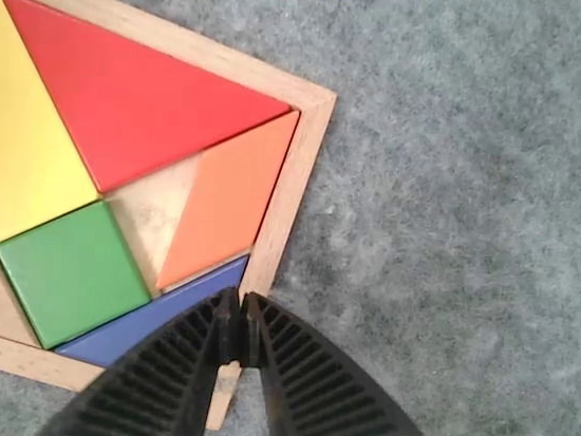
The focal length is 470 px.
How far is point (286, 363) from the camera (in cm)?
10.2
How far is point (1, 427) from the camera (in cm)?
15.5
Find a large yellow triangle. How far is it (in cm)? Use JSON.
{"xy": [5, 172], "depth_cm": 14.6}
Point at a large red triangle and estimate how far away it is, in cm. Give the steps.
Location: (139, 109)
Edges: (92, 178), (146, 47)
Size in pixels = sqrt((146 - 92)^2 + (178 - 47)^2) = 142 px
Real size ≈ 4.5 cm
Distance = focal length * real size / size in pixels = 470 * 4.5 / 142 = 14.9 cm
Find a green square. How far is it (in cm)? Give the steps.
Location: (71, 269)
Edges: (20, 298), (127, 247)
Size in pixels = sqrt((127 - 20)^2 + (298 - 247)^2) = 119 px
Real size ≈ 3.5 cm
Distance = focal length * real size / size in pixels = 470 * 3.5 / 119 = 13.8 cm
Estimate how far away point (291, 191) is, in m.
0.161
